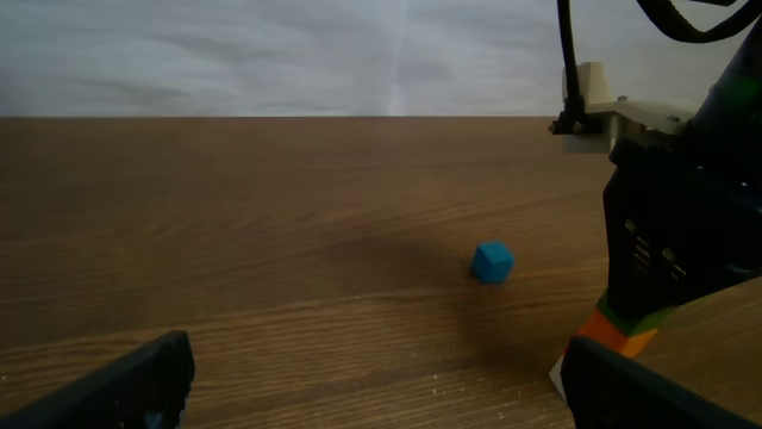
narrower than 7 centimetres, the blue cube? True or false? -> True.
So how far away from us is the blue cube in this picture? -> 35.3 centimetres.
